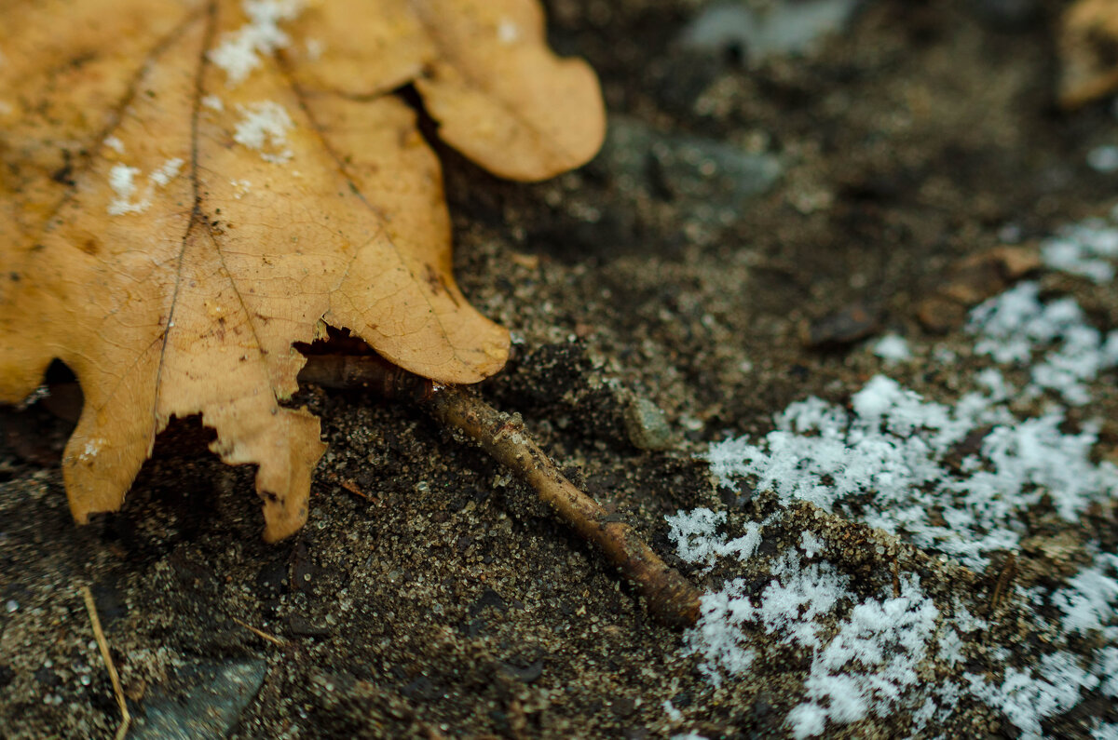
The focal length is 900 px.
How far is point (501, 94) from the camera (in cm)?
10.8
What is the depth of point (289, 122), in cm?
9.8
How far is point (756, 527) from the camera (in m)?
0.097
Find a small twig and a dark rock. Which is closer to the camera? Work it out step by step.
Small twig: pixel (526, 466), depth ≈ 9.4 cm
Dark rock: pixel (843, 327), depth ≈ 11.8 cm
Comparison: 9.4 < 11.8
Answer: small twig
